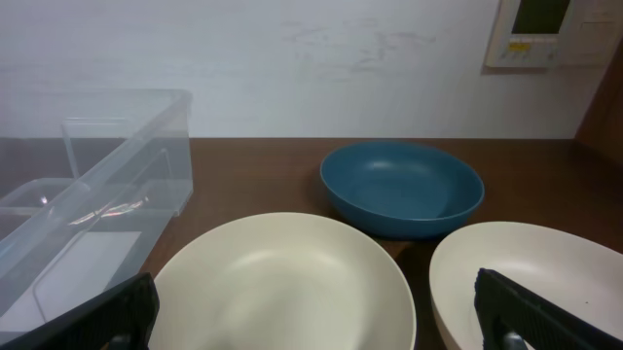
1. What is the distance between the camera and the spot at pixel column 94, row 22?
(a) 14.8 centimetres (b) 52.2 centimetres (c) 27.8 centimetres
(b) 52.2 centimetres
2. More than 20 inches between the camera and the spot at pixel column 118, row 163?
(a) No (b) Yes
(a) No
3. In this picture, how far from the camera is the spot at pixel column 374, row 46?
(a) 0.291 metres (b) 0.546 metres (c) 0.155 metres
(b) 0.546 metres
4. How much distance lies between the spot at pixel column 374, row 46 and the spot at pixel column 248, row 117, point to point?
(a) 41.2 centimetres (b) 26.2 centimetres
(b) 26.2 centimetres
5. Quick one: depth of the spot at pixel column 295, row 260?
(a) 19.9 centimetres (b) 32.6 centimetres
(b) 32.6 centimetres
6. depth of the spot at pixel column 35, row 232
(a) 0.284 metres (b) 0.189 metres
(b) 0.189 metres
